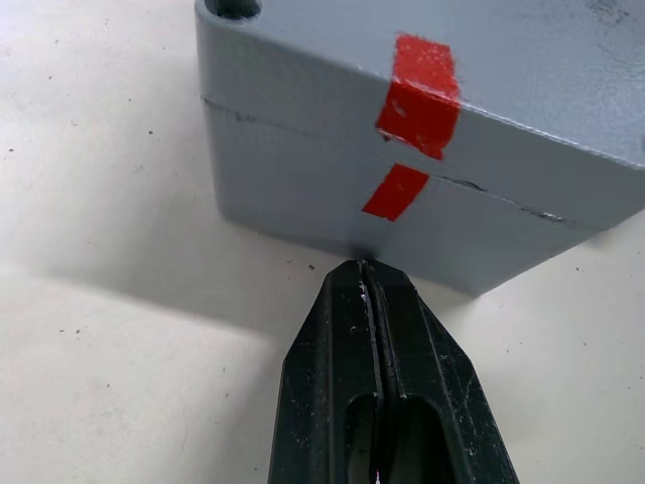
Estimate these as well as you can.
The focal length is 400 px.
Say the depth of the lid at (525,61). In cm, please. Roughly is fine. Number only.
6

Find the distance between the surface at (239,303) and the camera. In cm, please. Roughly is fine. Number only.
9

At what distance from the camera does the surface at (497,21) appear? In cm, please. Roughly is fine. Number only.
6

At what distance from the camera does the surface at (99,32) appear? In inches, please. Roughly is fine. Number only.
5

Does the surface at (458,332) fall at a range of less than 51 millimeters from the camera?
no

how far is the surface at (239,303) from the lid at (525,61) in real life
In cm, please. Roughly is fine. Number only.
7

